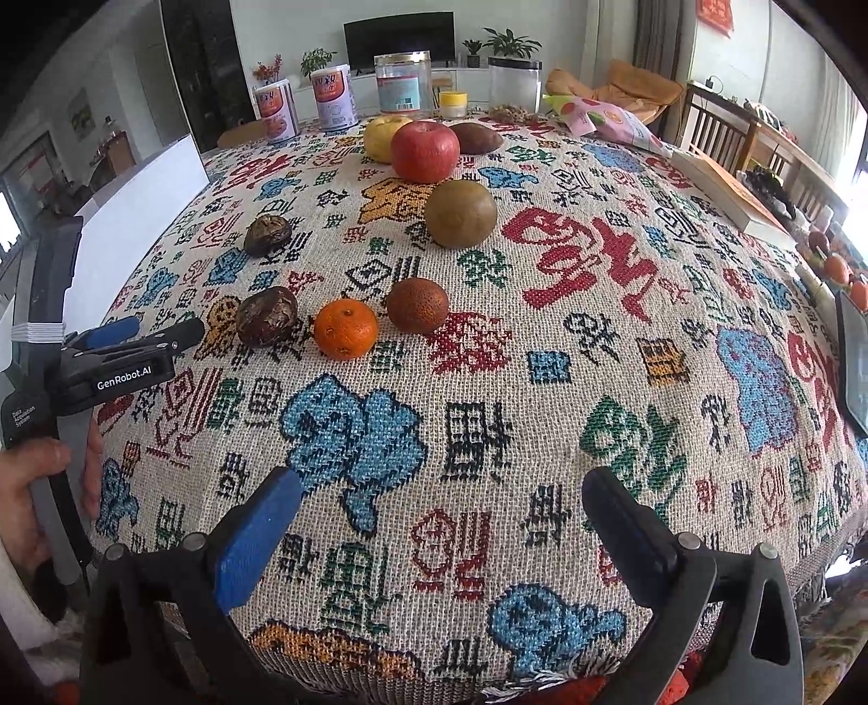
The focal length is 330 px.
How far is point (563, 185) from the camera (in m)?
0.281
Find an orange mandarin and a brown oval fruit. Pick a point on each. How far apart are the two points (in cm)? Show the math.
Orange mandarin: pixel (345, 328), depth ≈ 15.6 cm
Brown oval fruit: pixel (478, 138), depth ≈ 29.9 cm
Offset across the image ≈ 25.2 cm
Depth offset = 29.9 − 15.6 = 14.3 cm
Distance = √(offset across the image² + depth offset²) = √(25.2² + 14.3²) = 29.0 cm
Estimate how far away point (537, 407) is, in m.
0.154
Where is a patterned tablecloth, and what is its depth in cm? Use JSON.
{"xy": [488, 434], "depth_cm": 14.8}
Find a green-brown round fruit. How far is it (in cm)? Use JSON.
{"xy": [460, 213], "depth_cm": 19.2}
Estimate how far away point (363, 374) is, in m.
0.168
